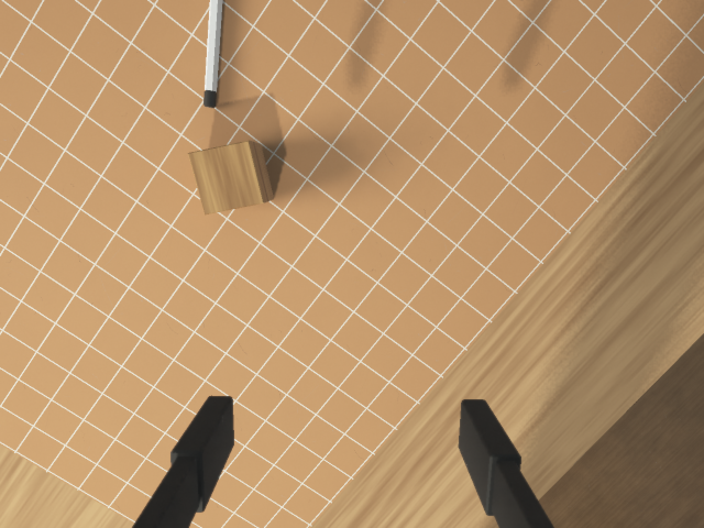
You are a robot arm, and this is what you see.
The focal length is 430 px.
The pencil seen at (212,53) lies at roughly 0.25 m from the camera.
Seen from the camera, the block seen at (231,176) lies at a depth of 0.24 m.
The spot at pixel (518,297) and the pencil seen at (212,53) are 0.25 m apart.
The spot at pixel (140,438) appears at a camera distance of 0.31 m.
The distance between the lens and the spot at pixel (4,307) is 0.29 m.
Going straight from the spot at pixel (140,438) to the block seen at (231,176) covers 0.21 m.
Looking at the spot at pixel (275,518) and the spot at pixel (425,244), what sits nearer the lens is the spot at pixel (425,244).
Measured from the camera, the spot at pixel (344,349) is 0.30 m away.
